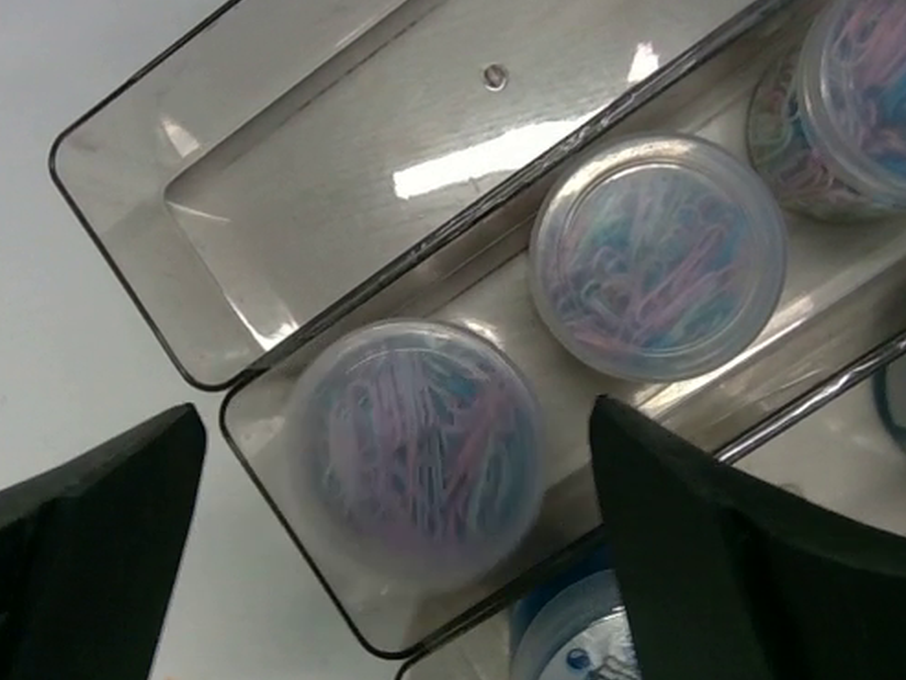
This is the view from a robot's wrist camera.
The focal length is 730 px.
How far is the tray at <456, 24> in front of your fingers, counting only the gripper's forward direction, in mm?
140
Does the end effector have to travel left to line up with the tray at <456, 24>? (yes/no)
no
